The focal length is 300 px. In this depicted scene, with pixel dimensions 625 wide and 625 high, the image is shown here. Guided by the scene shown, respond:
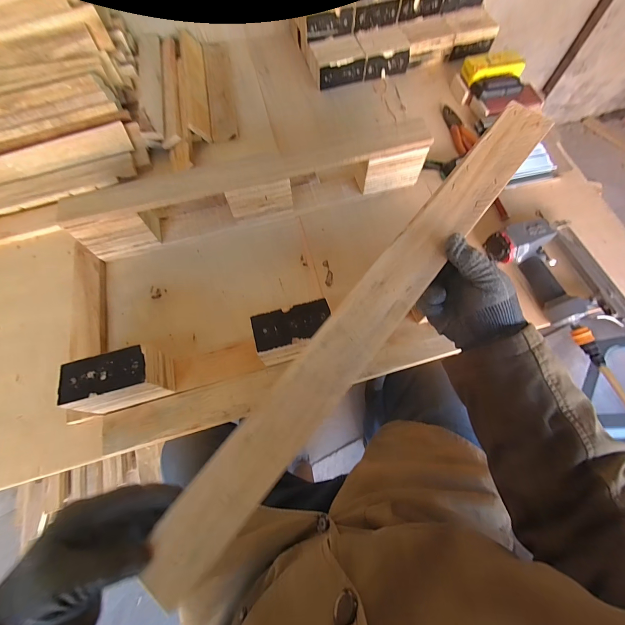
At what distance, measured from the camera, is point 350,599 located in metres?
0.211

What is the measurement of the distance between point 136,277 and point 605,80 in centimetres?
194.6

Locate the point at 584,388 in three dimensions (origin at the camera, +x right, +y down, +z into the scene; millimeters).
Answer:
(917, 257, 1015)

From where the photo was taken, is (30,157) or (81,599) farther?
(30,157)

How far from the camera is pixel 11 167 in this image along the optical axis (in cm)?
64.3

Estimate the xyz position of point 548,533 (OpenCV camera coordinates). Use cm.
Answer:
(21.6, 20.2, 27.6)

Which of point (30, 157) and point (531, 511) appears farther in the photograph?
point (30, 157)

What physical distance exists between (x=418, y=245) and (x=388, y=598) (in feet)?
1.022

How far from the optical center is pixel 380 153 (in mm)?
545

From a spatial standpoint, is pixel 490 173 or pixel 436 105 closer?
pixel 490 173

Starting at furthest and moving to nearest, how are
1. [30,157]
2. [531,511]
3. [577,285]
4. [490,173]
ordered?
[30,157], [577,285], [490,173], [531,511]

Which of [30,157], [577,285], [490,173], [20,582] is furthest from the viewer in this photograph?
[30,157]

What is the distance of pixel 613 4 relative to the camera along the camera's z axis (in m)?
0.990

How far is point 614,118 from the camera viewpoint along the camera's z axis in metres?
1.431

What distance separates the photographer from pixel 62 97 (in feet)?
2.035

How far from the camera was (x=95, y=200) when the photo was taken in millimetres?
505

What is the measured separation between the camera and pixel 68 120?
2.134 ft

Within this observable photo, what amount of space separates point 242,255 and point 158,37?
2.213 feet

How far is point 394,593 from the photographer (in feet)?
0.731

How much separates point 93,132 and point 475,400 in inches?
34.47

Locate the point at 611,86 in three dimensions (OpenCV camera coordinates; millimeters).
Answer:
(1290, -977, 1301)

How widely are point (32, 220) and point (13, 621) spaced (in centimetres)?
69.9

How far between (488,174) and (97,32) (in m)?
0.876
